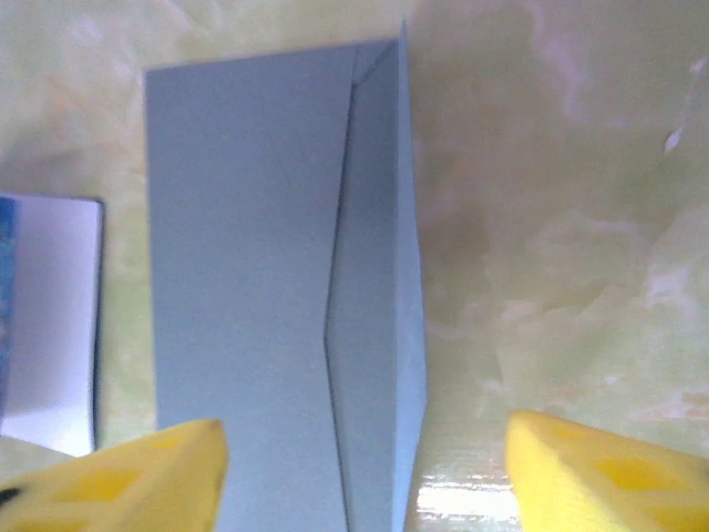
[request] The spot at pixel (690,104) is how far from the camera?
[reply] 13.2 centimetres
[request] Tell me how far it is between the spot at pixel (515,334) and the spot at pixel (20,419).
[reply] 24.5 centimetres
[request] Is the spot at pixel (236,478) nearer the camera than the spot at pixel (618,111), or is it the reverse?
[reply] The spot at pixel (618,111)
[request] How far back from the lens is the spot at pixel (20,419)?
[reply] 21.9 centimetres
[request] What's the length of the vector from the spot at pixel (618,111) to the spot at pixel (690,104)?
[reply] 2.0 centimetres
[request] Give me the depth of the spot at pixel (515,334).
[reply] 15.1 centimetres
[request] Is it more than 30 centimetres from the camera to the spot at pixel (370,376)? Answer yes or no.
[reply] No
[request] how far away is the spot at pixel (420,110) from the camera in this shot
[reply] 15.4 centimetres
